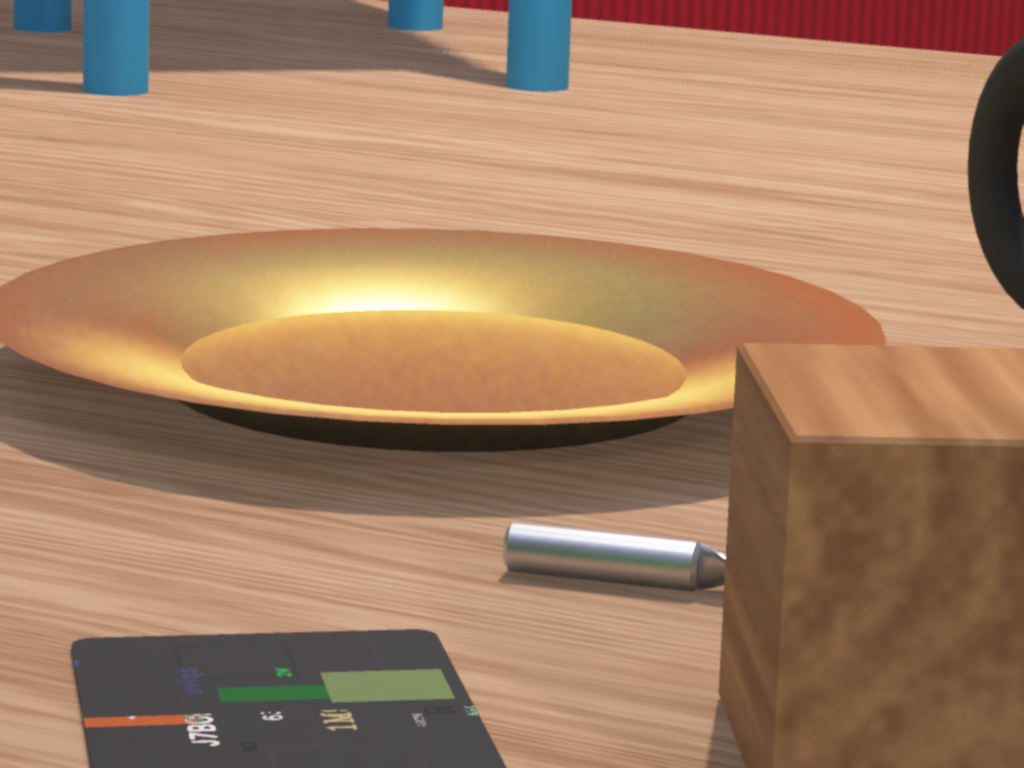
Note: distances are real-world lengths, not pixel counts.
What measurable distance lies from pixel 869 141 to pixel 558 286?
11.43 inches

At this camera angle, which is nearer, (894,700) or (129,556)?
(894,700)

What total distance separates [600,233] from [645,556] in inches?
11.83

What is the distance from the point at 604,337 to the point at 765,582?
0.252 meters

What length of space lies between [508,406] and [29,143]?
0.335 meters

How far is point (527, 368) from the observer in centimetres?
62.0

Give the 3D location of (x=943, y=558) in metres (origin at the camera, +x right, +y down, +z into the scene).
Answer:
(0.053, 0.022, 0.386)

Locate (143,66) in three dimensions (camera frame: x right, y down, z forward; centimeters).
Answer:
(-11.6, -10.0, 98.3)

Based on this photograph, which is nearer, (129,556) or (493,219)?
(129,556)

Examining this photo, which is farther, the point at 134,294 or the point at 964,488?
the point at 134,294

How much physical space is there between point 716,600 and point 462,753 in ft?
0.275

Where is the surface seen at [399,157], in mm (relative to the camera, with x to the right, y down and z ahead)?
(-32, -64, 884)

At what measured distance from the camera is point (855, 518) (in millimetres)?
384

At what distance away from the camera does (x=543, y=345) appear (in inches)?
25.19

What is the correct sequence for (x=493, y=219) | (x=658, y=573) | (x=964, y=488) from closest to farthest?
(x=964, y=488) < (x=658, y=573) < (x=493, y=219)

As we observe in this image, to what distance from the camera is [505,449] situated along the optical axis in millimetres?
571

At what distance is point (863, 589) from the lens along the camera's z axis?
1.266 feet

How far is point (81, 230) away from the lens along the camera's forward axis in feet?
2.505

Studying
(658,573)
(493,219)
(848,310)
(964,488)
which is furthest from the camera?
(493,219)

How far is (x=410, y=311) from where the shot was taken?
66.7 centimetres

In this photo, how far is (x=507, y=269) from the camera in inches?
26.85

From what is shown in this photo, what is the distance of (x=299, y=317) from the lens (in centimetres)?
65.8

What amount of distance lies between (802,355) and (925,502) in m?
0.046
